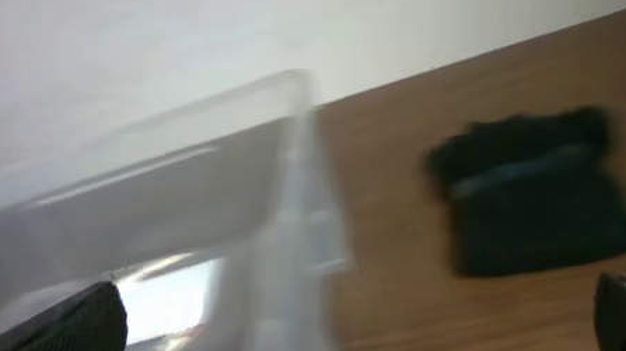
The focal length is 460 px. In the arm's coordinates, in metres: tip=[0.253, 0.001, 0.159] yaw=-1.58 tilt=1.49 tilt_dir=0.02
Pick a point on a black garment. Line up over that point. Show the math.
Black garment: at (542, 216)
Going straight down, the gripper lands: below the picture
Error right in the picture ~ 0.085 m
Error up in the picture ~ 0.162 m
Picture right, in the arm's axes = (cos(yaw), sin(yaw)) = (cos(-1.58), sin(-1.58)) = (-0.009, -1.000)
Picture up, in the arm's axes = (-sin(yaw), cos(yaw)) = (1.000, -0.009)
Move = error right * picture right + error up * picture up = 0.085 * (-0.009, -1.000) + 0.162 * (1.000, -0.009) = (0.161, -0.086) m
Goal = tip + move = (0.253, 0.001) + (0.161, -0.086) = (0.414, -0.085) m
Length of the move = sqrt(0.161**2 + (-0.086)**2) = 0.183 m
Lined up already (within 0.02 m)? 0.183 >= 0.02, so no
